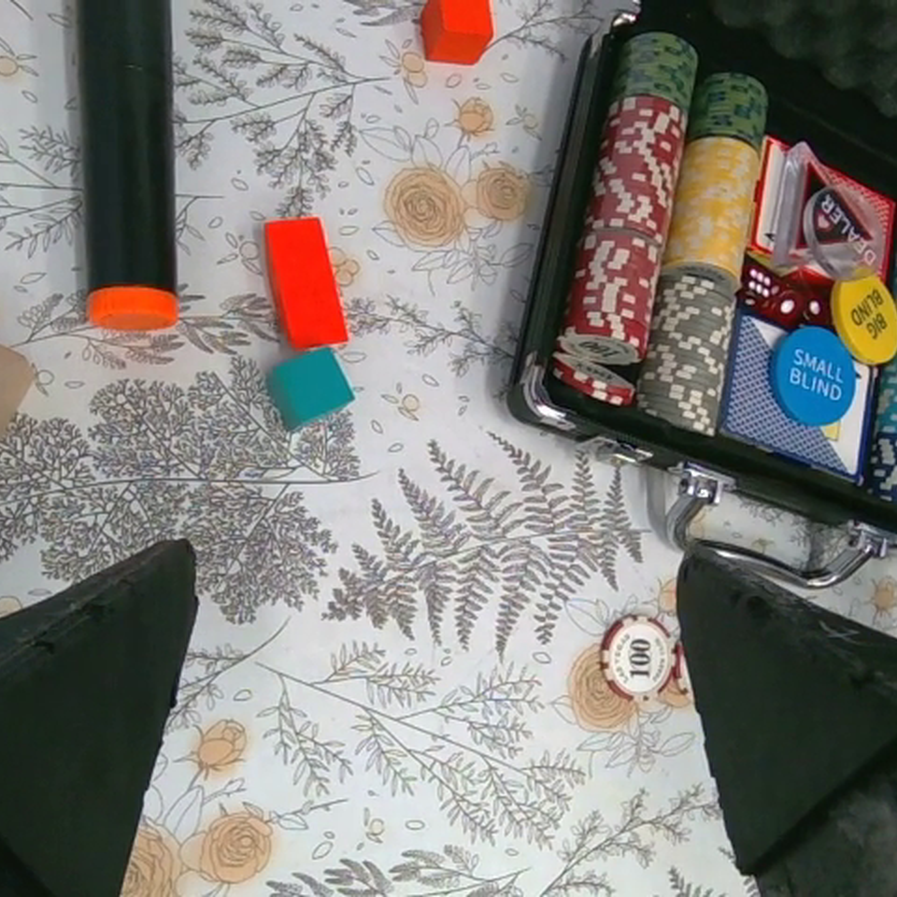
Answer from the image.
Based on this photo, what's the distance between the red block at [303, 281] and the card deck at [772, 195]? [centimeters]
24.8 cm.
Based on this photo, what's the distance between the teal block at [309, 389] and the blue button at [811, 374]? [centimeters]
24.8 cm.
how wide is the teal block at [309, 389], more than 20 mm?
Yes.
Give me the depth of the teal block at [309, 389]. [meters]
0.318 m.
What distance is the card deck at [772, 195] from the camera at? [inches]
16.1 in.
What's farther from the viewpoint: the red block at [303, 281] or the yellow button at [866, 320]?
The yellow button.
